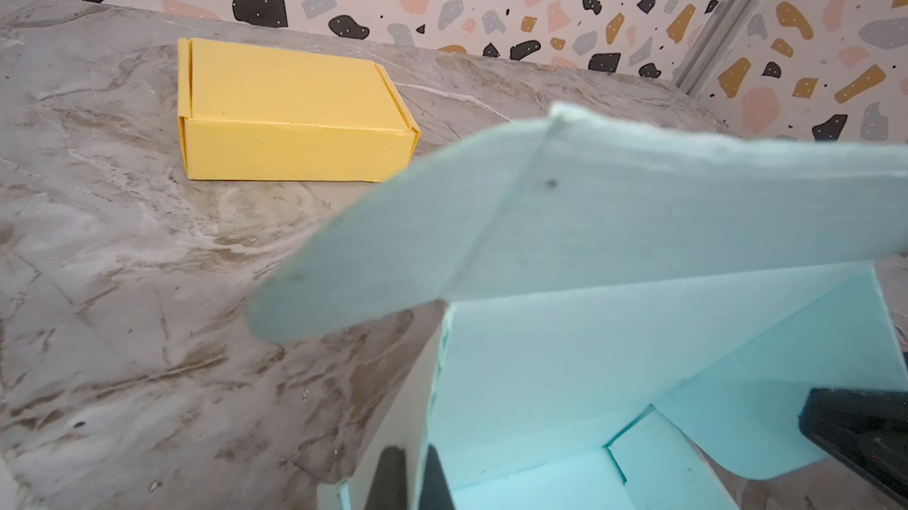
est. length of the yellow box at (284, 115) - 15.2 cm
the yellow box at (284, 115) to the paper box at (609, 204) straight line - 25.3 cm
